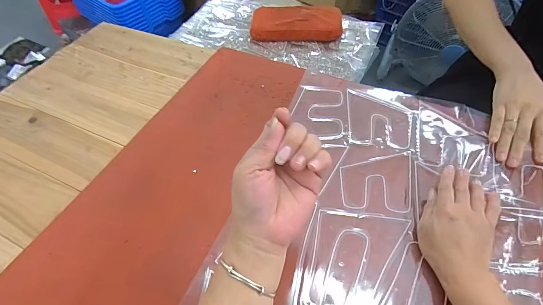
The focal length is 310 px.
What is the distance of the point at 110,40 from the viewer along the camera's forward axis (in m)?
0.728

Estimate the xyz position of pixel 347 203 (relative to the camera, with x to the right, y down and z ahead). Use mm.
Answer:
(107, 72, 435)

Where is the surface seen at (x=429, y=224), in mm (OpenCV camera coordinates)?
(194, 89, 376)

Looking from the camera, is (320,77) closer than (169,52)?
Yes

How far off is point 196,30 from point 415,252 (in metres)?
0.859

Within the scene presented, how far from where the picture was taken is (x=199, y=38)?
3.075 feet

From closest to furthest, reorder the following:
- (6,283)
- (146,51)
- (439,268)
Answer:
1. (439,268)
2. (6,283)
3. (146,51)

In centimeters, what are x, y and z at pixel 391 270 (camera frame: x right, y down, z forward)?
(14.7, 14.4, 37.7)

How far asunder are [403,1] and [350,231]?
152.1 centimetres

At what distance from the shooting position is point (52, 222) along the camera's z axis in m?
0.447

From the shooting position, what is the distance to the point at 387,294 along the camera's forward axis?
362 mm

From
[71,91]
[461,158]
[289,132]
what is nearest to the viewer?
[289,132]

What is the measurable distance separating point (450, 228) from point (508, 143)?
19.6 centimetres

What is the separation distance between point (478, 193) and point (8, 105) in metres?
0.806

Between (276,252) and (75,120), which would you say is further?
(75,120)

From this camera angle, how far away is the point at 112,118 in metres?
0.572

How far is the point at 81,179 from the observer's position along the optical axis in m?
0.504

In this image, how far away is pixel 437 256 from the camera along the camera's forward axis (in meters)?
0.356

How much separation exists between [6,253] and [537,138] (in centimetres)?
75.8

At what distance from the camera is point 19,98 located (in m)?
0.610

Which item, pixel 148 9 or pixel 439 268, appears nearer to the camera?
pixel 439 268

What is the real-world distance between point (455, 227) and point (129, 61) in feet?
2.191

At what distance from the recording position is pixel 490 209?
0.386m
